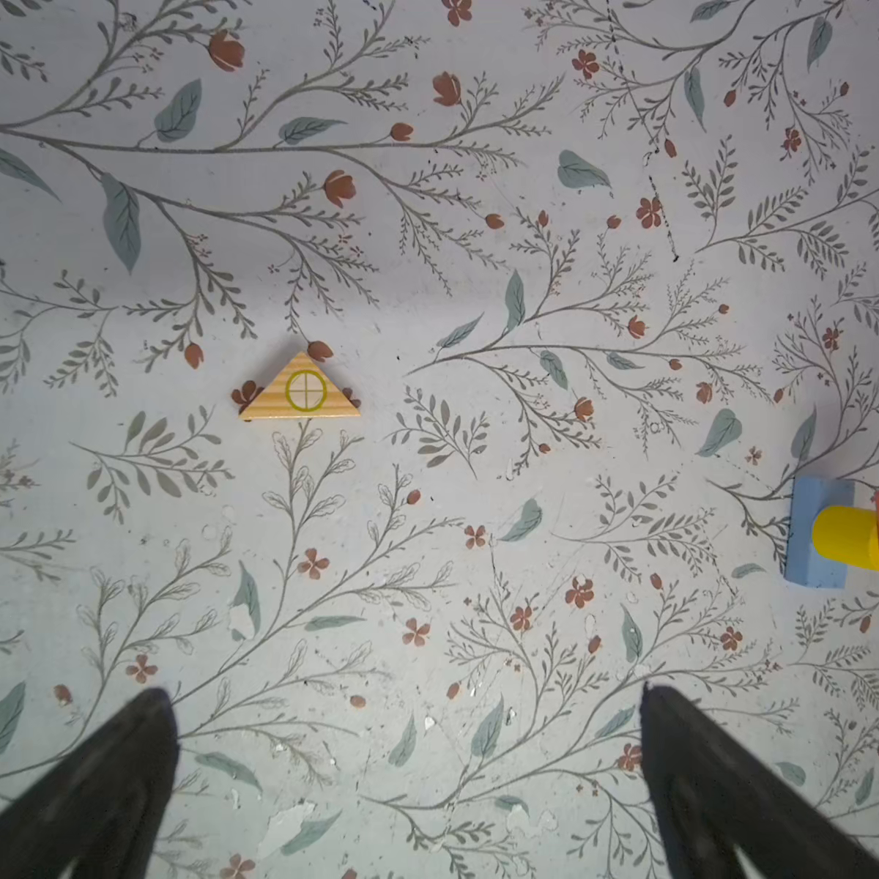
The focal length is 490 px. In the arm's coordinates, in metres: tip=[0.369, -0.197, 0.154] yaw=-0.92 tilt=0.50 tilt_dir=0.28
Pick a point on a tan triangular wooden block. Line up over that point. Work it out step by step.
Tan triangular wooden block: pixel (301, 395)
Where the gripper would land: (350, 542)
Offset right in the image ≈ -0.023 m
Offset up in the image ≈ 0.067 m
Image right, in the arm's axes = (cos(yaw), sin(yaw)) = (cos(-0.92), sin(-0.92)) = (0.606, -0.796)
Image up, in the arm's axes = (-sin(yaw), cos(yaw)) = (0.796, 0.606)
Move = offset right * image right + offset up * image up = -0.023 * (0.606, -0.796) + 0.067 * (0.796, 0.606) = (0.039, 0.059) m
Goal = tip + move = (0.369, -0.197) + (0.039, 0.059) = (0.408, -0.138) m
Length of the move = sqrt(0.039^2 + 0.059^2) = 0.071 m
Lined up before moving (within 0.02 m)? 0.071 >= 0.02, so no
